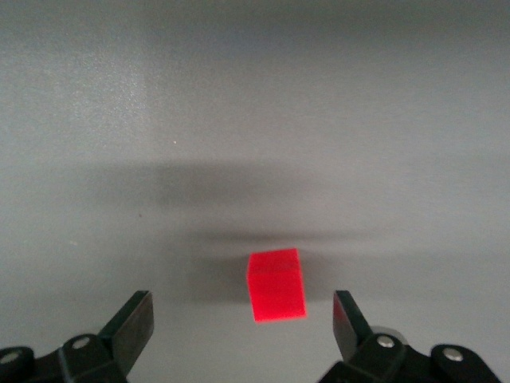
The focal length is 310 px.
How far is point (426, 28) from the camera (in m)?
0.192
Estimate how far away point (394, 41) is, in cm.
19.5
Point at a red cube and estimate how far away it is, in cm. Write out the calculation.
Position in the image: (276, 284)
Opposite edges: (271, 251), (280, 321)
Span in the image = sqrt((280 - 271)**2 + (321 - 251)**2) = 71 px
Actual span ~ 4.7 cm
Depth = focal length * actual span / span in the image = 310 * 4.7 / 71 = 20.5 cm
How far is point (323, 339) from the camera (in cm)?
24.1
